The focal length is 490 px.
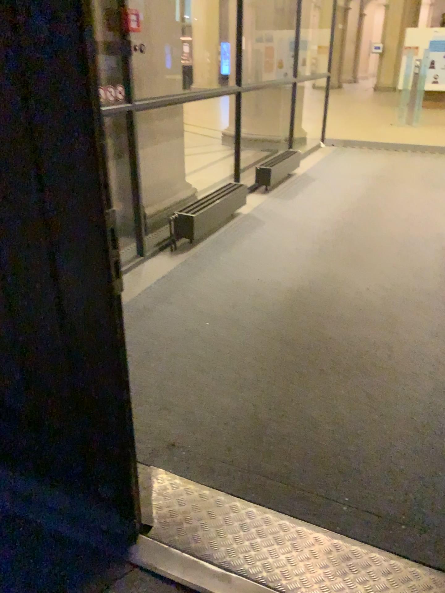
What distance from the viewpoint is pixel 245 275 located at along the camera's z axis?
3586 millimetres

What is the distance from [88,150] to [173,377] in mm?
1601

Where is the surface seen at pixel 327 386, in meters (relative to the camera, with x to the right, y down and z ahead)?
(0.52, 0.47, 2.41)

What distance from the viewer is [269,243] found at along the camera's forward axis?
418 centimetres

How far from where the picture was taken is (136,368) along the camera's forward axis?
8.34 ft

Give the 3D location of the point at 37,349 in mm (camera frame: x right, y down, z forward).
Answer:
(-516, 167, 1377)

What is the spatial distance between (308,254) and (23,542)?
2918mm

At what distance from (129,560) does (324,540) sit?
635mm

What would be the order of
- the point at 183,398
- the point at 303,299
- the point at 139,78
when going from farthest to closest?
the point at 139,78 > the point at 303,299 > the point at 183,398

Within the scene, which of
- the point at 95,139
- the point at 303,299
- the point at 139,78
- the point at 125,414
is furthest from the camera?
the point at 139,78

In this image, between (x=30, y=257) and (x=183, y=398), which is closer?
(x=30, y=257)

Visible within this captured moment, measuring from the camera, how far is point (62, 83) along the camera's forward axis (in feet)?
3.31

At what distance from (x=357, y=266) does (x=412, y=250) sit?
0.61 meters

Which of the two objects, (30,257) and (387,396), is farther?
(387,396)

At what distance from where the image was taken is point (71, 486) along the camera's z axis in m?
1.62

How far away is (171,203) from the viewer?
4.61 meters

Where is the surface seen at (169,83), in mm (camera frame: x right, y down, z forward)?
(-466, -1841, 4383)

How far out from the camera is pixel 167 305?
3.15 metres

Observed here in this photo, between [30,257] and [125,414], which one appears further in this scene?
[125,414]

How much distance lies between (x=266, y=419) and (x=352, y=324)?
102 cm

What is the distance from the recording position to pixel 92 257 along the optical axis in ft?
3.75

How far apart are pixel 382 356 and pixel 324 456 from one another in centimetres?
85

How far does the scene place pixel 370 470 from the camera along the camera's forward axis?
1.93 metres
